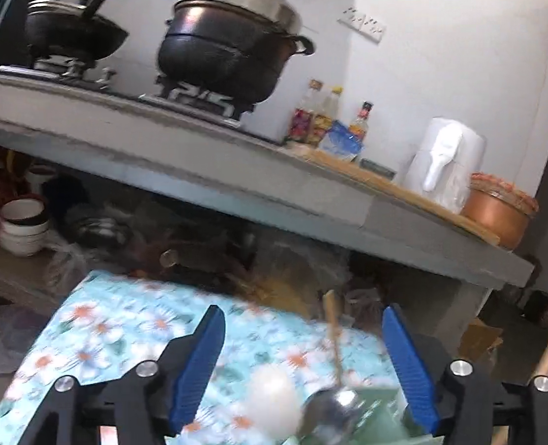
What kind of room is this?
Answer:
A kitchen
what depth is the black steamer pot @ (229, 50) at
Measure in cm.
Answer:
46.9 centimetres
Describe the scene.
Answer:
Dark pots sit on a stove along a grey counter, with bottles, a white appliance and a copper-coloured container further along. Below the counter is a cluttered shelf space, and in front of it is a floral cloth with a white rounded object and a metal utensil near a green item. Two blue gripper fingers reach in from the bottom.
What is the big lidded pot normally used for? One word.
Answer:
Cooking
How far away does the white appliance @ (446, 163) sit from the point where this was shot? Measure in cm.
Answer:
77.4 centimetres
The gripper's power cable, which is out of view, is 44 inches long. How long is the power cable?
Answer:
44 inches
